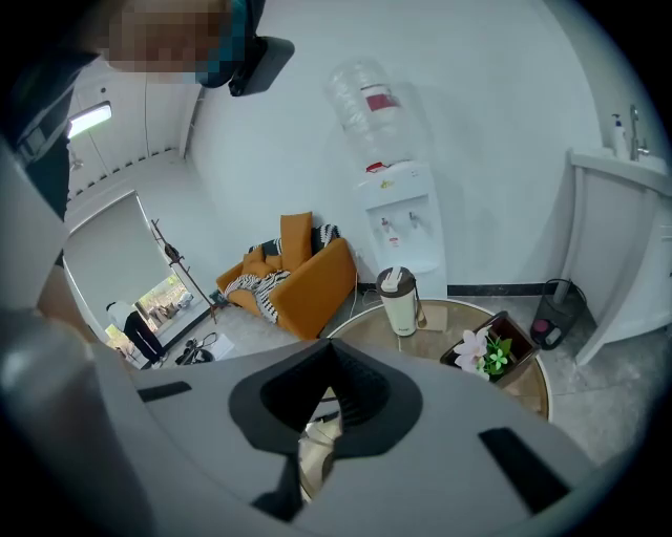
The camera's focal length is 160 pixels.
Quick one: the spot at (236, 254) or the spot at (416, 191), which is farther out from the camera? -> The spot at (236, 254), I'd say.
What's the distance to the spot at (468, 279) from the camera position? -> The spot at (468, 279) sits about 31.2 in away.
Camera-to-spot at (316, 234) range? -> That's 46.9 in.
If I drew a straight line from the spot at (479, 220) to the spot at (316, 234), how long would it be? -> Around 40.8 in.
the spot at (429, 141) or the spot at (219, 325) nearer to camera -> That would be the spot at (429, 141).
